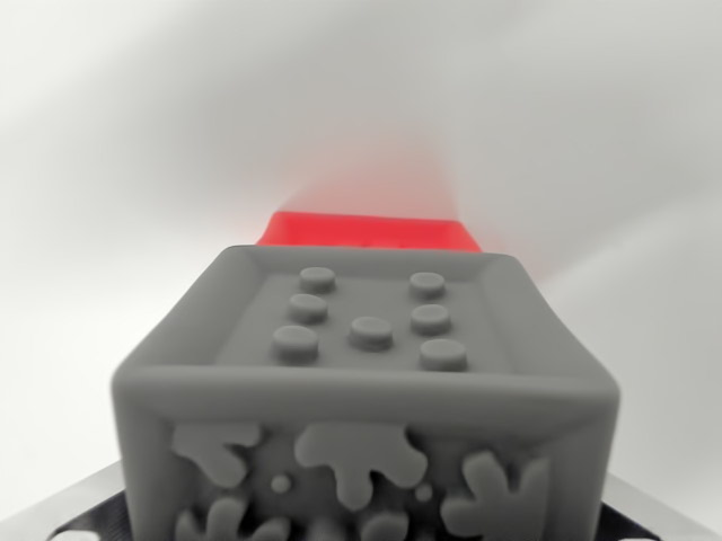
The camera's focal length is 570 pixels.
Is the spot at <243, 512> nearer the camera than the spot at <218, 20> is? Yes
Estimate the camera's range to the spot at <631, 176>. It's roughly 0.158 meters from the lens.
distance from the spot at <255, 154> to the spot at <266, 517>? Roughly 0.107 meters in a straight line.
If I'm looking through this camera, how far away is the spot at <21, 74>? About 0.153 meters from the camera.
Could you estimate how far the spot at <255, 154> is from the camera? I'd estimate 0.158 meters.
